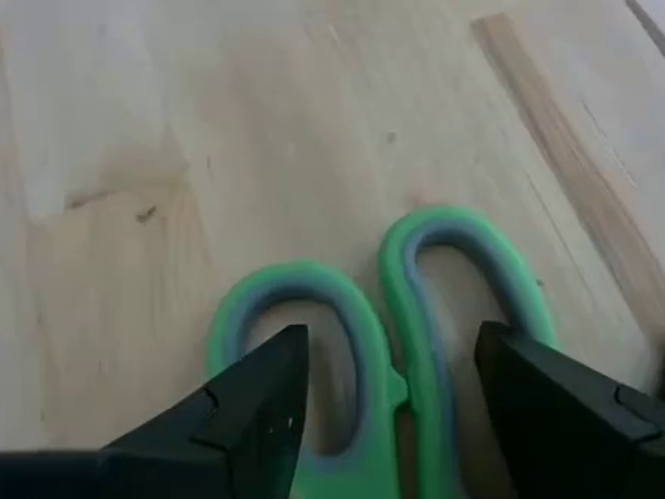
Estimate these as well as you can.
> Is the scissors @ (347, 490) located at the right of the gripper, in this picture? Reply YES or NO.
NO
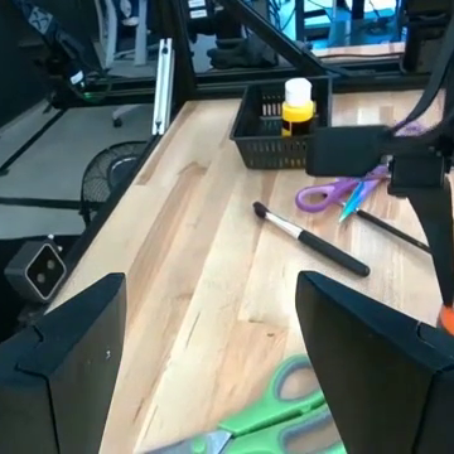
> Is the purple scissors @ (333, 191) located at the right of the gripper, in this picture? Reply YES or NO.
YES
